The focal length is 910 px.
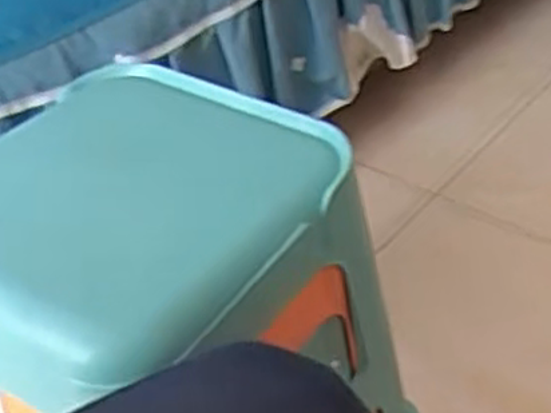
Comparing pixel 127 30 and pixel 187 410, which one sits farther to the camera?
pixel 127 30

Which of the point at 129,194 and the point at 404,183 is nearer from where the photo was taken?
the point at 129,194

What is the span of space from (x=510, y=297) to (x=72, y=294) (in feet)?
2.145

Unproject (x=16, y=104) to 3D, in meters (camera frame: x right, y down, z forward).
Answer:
(-0.234, -0.094, 0.864)

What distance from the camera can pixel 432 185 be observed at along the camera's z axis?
4.050ft

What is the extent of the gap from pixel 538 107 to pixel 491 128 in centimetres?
10.0

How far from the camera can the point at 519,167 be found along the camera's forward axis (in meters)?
1.259

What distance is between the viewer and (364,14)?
118.2 centimetres

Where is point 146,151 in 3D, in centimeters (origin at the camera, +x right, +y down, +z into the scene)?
(-9.5, -4.2, 69.3)

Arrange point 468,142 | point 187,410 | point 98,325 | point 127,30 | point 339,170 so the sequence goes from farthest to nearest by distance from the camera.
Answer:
point 468,142 > point 127,30 > point 339,170 > point 98,325 > point 187,410

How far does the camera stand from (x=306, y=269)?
2.062 ft

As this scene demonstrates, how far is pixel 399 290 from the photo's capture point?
110.4 cm

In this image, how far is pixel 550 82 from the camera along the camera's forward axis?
1.393 meters

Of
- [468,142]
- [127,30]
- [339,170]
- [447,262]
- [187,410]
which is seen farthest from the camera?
[468,142]

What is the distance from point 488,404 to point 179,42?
51.8 cm

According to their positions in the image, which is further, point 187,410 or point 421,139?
point 421,139

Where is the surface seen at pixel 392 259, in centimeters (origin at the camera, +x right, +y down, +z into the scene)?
(14.8, 6.8, 115.2)

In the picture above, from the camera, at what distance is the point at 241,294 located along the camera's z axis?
0.564m

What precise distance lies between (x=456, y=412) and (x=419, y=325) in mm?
116

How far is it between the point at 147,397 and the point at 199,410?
2.7cm

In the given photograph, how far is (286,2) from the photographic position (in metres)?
1.082

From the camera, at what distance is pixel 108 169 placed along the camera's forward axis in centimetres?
67.8

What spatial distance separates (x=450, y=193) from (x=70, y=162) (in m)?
0.661
